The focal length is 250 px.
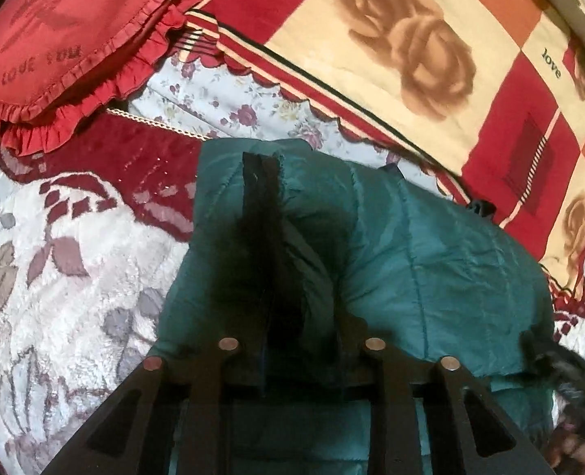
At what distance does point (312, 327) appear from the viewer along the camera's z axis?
0.313 ft

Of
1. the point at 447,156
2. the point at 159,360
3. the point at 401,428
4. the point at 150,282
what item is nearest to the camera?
the point at 401,428

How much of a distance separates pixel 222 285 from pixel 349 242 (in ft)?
0.215

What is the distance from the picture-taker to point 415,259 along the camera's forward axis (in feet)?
0.443

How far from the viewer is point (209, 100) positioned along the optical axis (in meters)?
0.245

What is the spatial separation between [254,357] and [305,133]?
24.2 centimetres

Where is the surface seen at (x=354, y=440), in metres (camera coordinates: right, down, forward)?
(0.032, 0.107, 0.098)

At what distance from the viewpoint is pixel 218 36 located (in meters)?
0.209

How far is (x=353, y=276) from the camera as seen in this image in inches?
4.63

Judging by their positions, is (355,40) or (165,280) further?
(355,40)

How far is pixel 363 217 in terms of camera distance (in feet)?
0.417

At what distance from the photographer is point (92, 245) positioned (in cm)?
15.6

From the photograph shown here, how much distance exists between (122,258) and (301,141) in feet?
0.615

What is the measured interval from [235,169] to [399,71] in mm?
222

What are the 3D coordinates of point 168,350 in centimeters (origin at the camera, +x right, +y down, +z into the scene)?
(-6.0, 5.4, 10.2)

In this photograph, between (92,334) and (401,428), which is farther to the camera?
(92,334)

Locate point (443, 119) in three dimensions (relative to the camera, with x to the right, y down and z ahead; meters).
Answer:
(0.178, -0.141, 0.236)

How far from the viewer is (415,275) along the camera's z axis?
0.423 ft

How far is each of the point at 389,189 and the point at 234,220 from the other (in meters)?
0.099

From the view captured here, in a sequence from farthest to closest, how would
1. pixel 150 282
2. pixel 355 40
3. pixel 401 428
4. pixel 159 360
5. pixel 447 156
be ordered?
pixel 447 156 → pixel 355 40 → pixel 150 282 → pixel 159 360 → pixel 401 428

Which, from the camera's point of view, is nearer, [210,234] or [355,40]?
[210,234]

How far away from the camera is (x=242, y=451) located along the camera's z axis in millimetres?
81

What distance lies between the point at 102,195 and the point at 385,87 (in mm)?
313
